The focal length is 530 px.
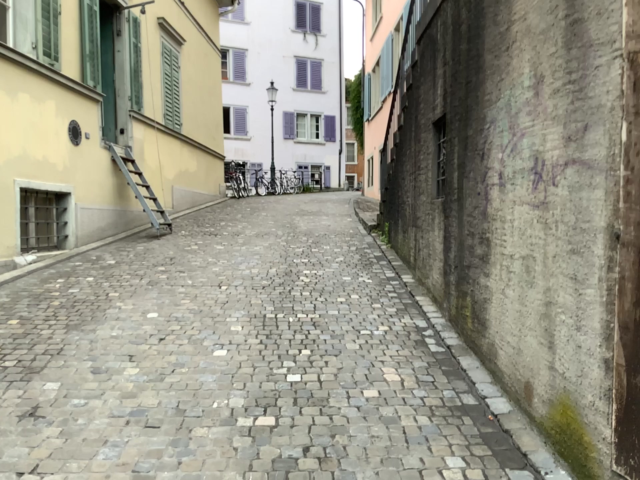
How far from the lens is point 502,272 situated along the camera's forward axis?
3.18m

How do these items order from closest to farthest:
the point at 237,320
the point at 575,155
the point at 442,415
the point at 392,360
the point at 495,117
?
the point at 575,155, the point at 442,415, the point at 495,117, the point at 392,360, the point at 237,320

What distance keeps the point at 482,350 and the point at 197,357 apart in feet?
6.46

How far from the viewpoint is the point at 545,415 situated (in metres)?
2.61

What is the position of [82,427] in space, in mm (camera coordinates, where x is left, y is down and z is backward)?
(1209, 975, -2738)

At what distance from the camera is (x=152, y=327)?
4359mm

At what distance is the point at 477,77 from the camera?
3.64 metres

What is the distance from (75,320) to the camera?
448 centimetres

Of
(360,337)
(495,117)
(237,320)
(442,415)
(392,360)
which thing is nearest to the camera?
(442,415)

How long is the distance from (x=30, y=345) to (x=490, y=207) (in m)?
3.34

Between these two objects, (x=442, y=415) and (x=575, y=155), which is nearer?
(x=575, y=155)

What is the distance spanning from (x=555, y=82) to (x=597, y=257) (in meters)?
0.89

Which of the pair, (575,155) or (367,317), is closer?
(575,155)

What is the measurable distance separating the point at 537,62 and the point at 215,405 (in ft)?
8.38

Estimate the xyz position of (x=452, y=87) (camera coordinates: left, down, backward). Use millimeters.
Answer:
(-1129, -1251, -4309)

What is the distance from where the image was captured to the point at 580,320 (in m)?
2.28

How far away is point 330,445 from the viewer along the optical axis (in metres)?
2.67

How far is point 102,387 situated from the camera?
3203mm

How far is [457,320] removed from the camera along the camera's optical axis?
4.12 meters

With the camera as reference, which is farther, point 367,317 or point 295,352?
point 367,317

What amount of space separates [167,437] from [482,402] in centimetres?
179

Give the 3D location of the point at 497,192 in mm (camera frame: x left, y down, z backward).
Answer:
(-1132, -296, -3258)

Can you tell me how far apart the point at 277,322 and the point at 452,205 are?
1.77 metres
